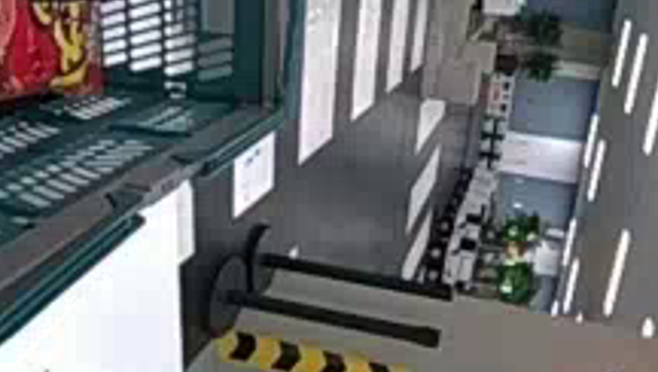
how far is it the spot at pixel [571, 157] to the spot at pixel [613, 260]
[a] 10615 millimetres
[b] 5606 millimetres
b
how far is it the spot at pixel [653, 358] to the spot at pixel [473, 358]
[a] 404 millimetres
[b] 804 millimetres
b
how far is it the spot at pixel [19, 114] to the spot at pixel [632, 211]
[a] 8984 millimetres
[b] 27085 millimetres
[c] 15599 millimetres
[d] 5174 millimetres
a
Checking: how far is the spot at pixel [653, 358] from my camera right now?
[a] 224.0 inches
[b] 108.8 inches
b
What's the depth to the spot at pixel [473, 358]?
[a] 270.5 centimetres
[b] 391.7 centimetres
a
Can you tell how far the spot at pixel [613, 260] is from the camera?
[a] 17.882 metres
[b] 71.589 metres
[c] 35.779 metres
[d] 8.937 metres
d
